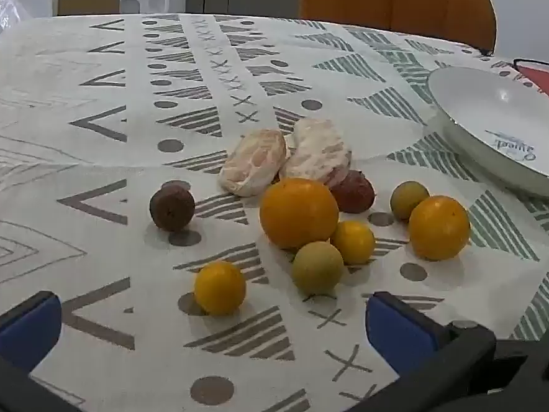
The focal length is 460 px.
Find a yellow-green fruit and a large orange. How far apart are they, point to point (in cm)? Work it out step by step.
Yellow-green fruit: pixel (318, 265), depth ≈ 22.4 cm
Large orange: pixel (298, 212), depth ≈ 23.8 cm
Gap across the image ≈ 2.7 cm
Depth gap = 23.8 - 22.4 = 1.4 cm
Distance = sqrt(gap across the image^2 + depth gap^2) = sqrt(2.7^2 + 1.4^2) = 3.0 cm
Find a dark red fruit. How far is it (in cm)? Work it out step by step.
Position in the image: (353, 195)
Opposite edges: (341, 181), (367, 209)
Size in the image = sqrt((367 - 341)^2 + (209 - 181)^2) = 38 px
Real size ≈ 2.5 cm
Distance from the camera = focal length * real size / size in the image = 460 * 2.5 / 38 = 30.3 cm
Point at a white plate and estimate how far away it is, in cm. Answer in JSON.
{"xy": [518, 133], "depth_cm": 39.6}
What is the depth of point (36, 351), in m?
0.11
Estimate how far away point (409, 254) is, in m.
0.26
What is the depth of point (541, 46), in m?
1.00
